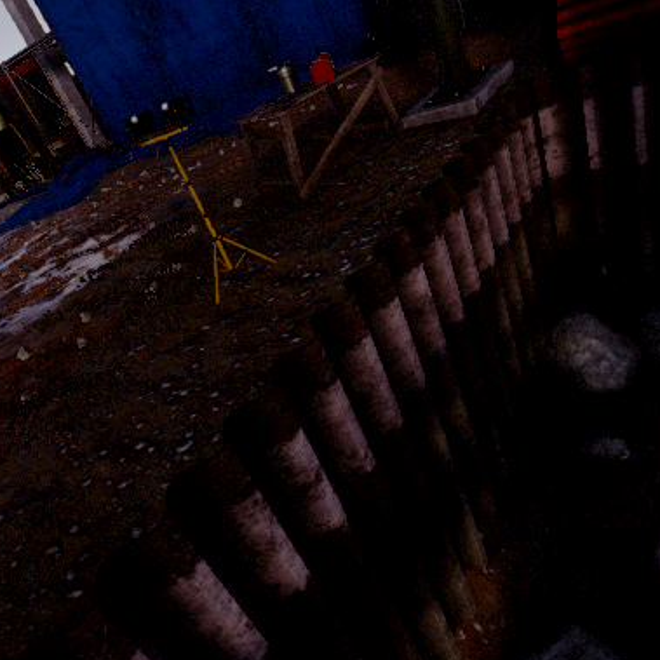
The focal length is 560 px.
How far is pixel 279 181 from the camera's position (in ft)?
21.3

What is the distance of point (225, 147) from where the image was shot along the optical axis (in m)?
11.4

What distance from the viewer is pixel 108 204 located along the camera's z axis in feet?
35.8

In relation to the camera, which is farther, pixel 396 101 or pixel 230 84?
pixel 230 84

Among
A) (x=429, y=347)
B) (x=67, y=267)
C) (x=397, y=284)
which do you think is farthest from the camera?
(x=67, y=267)

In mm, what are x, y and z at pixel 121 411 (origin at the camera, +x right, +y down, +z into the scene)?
(-1449, 570, 3768)

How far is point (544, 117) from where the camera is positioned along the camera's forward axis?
7.09 metres

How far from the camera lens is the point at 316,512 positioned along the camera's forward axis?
373 cm

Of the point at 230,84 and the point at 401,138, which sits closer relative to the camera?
the point at 401,138

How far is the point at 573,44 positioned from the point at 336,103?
2779 mm

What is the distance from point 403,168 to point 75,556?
481 centimetres

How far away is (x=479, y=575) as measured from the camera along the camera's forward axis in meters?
6.01

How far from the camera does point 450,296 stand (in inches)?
210

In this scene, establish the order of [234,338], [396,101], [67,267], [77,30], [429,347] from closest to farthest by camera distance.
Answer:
[234,338] < [429,347] < [67,267] < [396,101] < [77,30]

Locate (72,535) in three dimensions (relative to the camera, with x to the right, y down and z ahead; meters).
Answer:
(-1.39, 1.11, 2.88)

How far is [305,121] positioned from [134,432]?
8264mm

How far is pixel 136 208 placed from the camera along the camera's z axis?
931cm

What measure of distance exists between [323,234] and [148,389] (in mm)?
2277

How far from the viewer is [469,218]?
19.1 ft

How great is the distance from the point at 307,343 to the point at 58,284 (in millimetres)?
5047

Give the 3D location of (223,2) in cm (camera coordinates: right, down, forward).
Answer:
(-282, -855, 1501)

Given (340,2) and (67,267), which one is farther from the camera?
(340,2)

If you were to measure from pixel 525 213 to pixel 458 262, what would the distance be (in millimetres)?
2078
